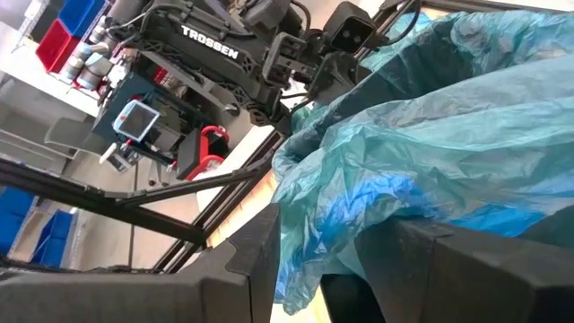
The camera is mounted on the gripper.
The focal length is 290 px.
farther-by pixel 123,252 vs pixel 399,20 ... 2.42 m
3D dist pixel 399,20 to pixel 210,237 ... 0.65 m
depth of pixel 42,16 ... 3.40 m
more distant: pixel 210,237 or pixel 50,206 ... pixel 50,206
